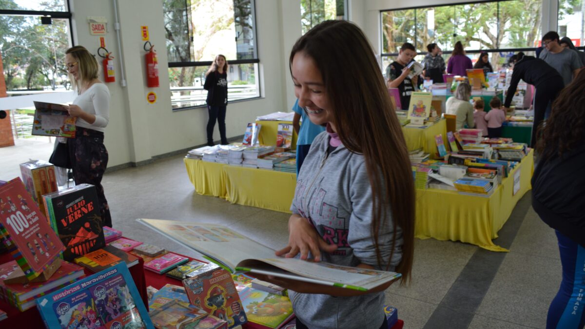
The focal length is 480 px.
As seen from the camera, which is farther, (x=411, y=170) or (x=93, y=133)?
(x=93, y=133)

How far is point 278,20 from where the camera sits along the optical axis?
9.73 metres

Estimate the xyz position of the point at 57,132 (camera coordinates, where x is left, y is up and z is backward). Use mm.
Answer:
(1646, 222, -3336)

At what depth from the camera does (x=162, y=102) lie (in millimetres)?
7504

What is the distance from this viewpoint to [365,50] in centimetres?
104

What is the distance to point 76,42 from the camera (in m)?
6.18

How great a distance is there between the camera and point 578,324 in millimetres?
1969

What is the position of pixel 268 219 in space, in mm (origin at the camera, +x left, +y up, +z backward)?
(230, -522, -4543)

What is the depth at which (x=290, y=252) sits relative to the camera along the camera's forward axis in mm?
1158

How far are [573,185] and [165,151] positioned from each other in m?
6.61

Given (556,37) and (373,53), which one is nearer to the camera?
(373,53)

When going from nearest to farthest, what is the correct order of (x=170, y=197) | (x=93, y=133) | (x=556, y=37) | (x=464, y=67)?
(x=93, y=133) → (x=170, y=197) → (x=556, y=37) → (x=464, y=67)

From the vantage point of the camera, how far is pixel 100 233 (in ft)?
5.09

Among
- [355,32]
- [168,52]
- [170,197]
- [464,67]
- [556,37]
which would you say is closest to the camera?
[355,32]

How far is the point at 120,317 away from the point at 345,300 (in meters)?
0.62

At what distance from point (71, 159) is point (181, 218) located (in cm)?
136

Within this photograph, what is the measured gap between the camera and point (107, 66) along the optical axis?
650cm

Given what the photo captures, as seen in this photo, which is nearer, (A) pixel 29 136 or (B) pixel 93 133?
(B) pixel 93 133

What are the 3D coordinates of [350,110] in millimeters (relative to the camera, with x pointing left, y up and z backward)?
(-125, 117, -1031)

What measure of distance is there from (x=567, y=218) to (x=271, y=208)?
3245 mm

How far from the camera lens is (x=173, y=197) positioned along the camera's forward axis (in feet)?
17.5

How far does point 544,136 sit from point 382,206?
1289 mm

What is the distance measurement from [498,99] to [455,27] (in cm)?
676
